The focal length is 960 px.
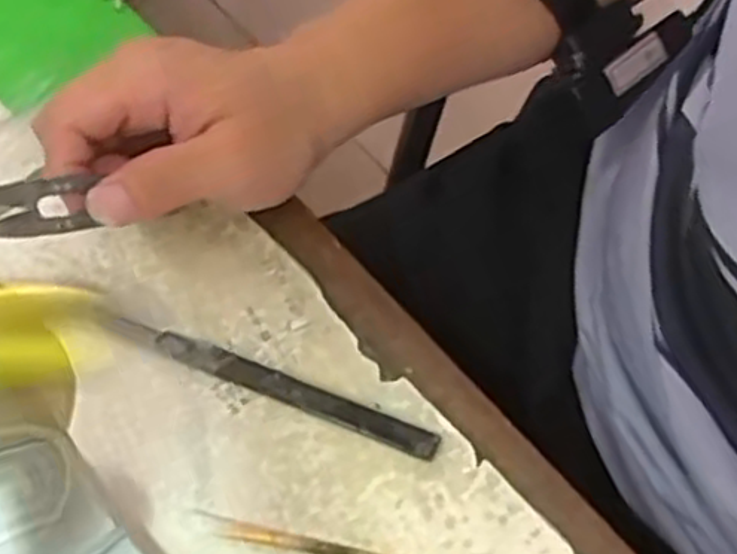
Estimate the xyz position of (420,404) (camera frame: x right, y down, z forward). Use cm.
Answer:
(2.2, 5.4, 40.2)

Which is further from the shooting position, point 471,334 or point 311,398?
point 471,334

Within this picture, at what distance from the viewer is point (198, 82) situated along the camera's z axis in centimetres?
37.7

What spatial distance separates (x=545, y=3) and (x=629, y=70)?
0.051 m

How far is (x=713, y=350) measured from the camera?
1.231 ft

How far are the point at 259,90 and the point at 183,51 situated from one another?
0.111 ft

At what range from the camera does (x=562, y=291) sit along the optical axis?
0.517 meters

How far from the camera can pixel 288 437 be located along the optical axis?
0.396 meters

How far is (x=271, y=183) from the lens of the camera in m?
0.403

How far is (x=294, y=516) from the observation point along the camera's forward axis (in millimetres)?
380

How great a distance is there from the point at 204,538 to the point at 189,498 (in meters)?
0.018

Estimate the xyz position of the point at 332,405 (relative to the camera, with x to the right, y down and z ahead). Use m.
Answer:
(-0.015, 0.054, 0.396)

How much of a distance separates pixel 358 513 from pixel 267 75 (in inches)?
7.13

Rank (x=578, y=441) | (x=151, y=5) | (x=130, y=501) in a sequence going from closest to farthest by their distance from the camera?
1. (x=130, y=501)
2. (x=578, y=441)
3. (x=151, y=5)

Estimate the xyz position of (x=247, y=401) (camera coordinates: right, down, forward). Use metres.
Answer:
(-0.051, 0.053, 0.403)

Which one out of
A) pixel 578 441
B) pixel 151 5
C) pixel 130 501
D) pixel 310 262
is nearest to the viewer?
pixel 130 501

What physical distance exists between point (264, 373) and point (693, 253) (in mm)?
178

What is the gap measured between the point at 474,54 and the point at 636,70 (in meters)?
0.078

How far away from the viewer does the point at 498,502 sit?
0.379 m

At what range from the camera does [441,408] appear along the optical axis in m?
0.402

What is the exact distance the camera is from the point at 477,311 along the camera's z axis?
525 millimetres

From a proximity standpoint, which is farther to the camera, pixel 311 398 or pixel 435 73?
pixel 435 73

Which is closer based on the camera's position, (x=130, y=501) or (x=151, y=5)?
(x=130, y=501)
